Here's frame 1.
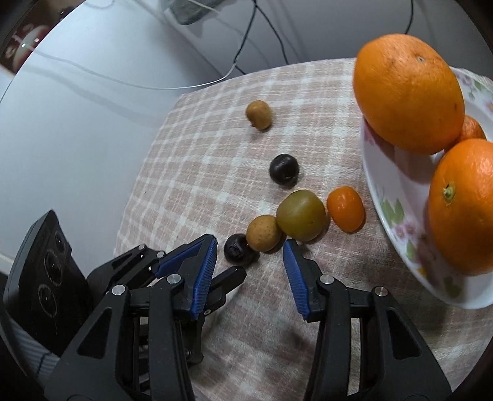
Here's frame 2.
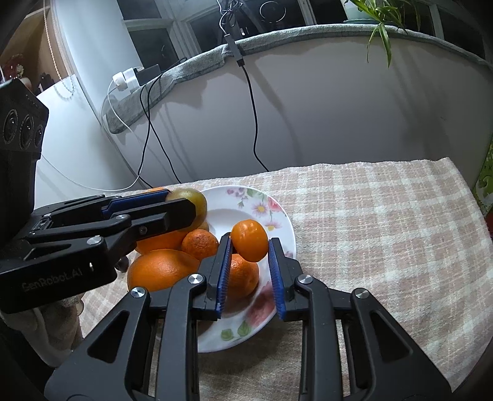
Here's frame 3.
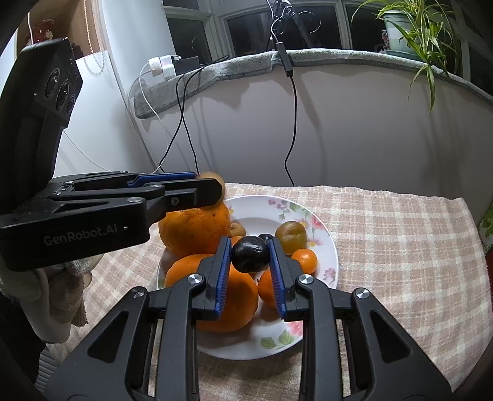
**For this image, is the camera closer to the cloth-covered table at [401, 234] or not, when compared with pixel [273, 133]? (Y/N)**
Y

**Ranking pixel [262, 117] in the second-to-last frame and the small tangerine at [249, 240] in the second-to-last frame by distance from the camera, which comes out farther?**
pixel [262, 117] in the second-to-last frame

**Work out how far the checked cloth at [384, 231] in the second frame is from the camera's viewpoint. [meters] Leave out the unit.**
0.150

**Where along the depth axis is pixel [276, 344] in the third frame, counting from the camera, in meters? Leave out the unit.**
0.106

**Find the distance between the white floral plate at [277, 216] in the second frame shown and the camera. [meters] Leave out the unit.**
0.171

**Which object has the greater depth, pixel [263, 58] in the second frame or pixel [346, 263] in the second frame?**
pixel [263, 58] in the second frame

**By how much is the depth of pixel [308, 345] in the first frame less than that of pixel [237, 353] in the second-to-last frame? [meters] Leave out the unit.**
0.023

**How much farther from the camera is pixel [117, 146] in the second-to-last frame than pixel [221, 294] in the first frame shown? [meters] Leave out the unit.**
0.399

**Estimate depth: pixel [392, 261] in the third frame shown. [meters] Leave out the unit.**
0.152

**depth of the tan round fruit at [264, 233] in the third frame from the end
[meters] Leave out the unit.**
0.128

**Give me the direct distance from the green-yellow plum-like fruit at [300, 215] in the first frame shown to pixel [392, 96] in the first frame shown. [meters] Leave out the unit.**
0.084

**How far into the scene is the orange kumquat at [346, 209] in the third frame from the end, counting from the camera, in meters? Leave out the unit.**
0.103

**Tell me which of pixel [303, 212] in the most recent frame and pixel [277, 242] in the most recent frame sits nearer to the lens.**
pixel [277, 242] in the most recent frame

